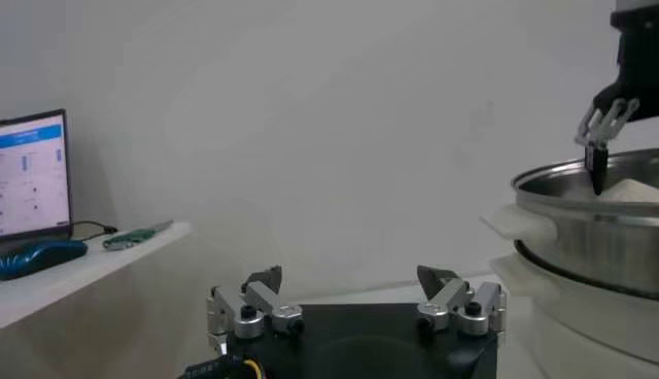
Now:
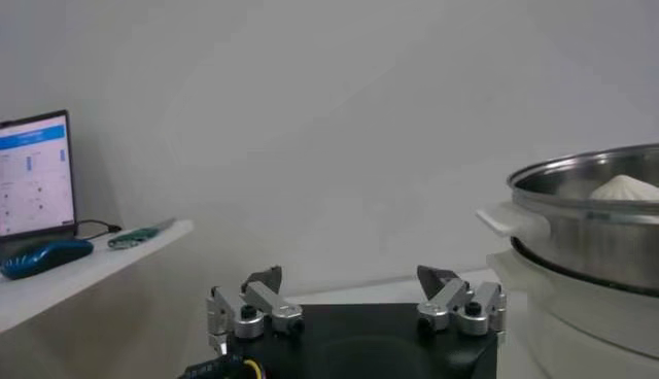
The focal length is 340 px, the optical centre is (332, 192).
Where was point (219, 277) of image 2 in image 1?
[218, 279]
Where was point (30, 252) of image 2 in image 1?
[22, 252]
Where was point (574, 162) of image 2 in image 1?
[579, 165]
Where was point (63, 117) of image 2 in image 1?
[60, 117]
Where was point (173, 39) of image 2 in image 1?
[173, 39]
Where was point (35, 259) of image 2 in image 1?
[27, 259]
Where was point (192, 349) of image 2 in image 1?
[188, 353]
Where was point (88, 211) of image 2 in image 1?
[84, 213]
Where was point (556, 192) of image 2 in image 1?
[561, 194]
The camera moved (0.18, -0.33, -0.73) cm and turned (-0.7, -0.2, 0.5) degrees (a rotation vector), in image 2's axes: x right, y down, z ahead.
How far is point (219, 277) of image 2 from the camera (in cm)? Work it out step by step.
In image 1: (218, 279)
Lens distortion: small
Corrected for the turn = (218, 279) rotated by (0.7, 0.2, -0.5) degrees = (220, 275)
Disparity in y = 275 − 277 = -2 px, too small to triangulate
Depth by eye ≈ 74.2 cm
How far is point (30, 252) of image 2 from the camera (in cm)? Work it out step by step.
In image 1: (22, 252)
Lens distortion: small
Corrected for the turn = (22, 252) rotated by (0.7, 0.2, -0.5) degrees = (25, 250)
Disparity in x = 25 − 30 = -5 px, too small to triangulate
Depth by eye ≈ 42.5 cm
